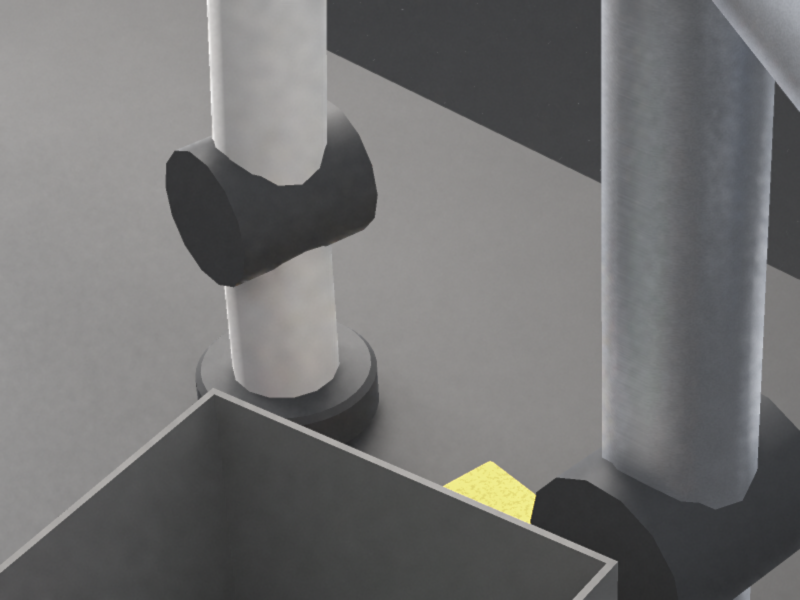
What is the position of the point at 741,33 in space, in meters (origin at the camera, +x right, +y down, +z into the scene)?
(0.149, -0.116, 1.116)

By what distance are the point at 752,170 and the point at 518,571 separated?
246 mm

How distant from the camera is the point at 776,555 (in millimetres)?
1387

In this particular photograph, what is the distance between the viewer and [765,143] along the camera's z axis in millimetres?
1237

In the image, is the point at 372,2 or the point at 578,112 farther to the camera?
the point at 372,2

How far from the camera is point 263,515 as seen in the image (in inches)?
56.23

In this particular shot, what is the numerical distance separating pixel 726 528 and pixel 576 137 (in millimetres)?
2043

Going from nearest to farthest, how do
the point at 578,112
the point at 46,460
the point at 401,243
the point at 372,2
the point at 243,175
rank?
the point at 243,175
the point at 46,460
the point at 401,243
the point at 578,112
the point at 372,2

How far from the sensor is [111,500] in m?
1.35

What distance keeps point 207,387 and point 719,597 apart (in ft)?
1.52

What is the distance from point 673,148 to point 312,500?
0.31 meters

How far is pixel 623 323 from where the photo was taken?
1.29m

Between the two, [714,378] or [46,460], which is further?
[46,460]

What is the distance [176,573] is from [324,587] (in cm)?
8.3

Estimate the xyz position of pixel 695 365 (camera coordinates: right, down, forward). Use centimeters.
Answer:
(14.9, 3.3, 128.9)

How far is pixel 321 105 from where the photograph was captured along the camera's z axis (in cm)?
157.6

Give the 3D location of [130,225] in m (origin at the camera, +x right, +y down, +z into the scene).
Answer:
(-0.203, -0.056, 1.923)

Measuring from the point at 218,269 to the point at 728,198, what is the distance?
479 millimetres

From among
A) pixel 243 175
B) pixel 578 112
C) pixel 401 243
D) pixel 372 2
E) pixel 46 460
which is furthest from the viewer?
pixel 372 2

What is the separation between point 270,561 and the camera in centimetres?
144.7

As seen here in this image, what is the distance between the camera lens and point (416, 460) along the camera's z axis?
66.43 inches

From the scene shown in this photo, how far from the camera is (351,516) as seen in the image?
1.38 metres

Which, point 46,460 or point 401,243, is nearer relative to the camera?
point 46,460
